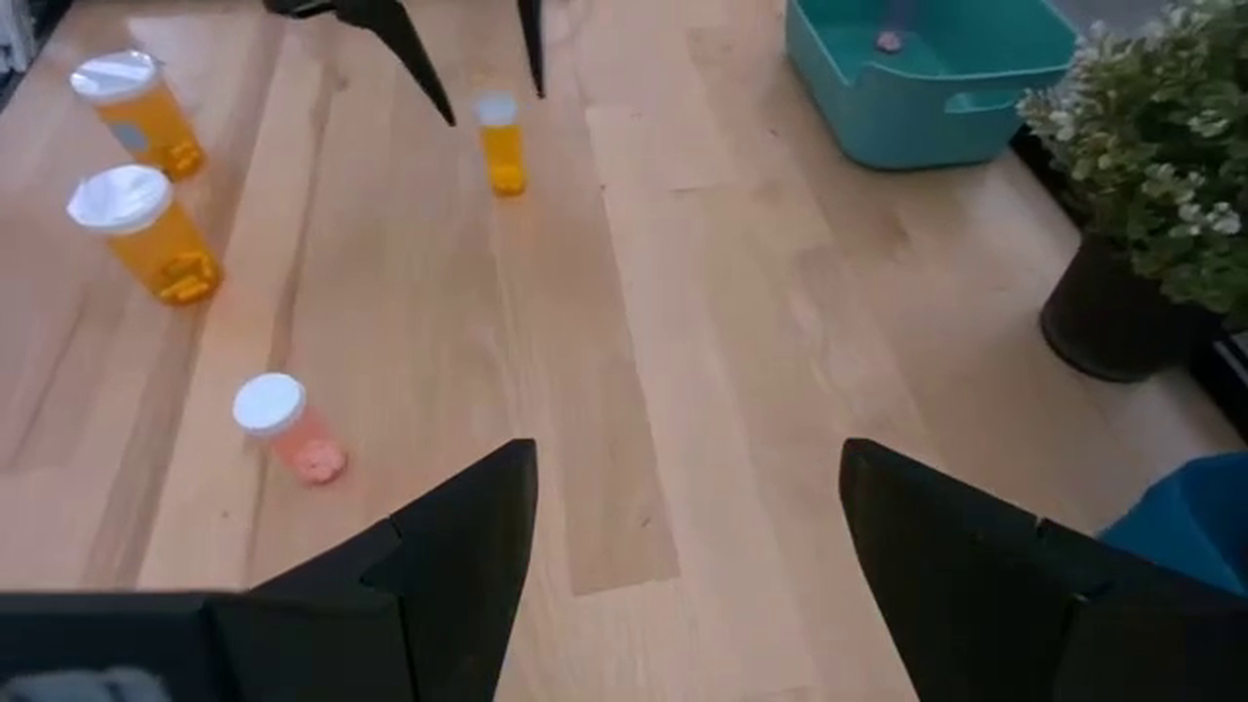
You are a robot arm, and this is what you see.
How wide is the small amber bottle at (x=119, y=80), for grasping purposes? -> 4.2 cm
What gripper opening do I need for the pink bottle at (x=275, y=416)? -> 2.3 cm
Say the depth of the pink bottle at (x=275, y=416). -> 25.0 cm
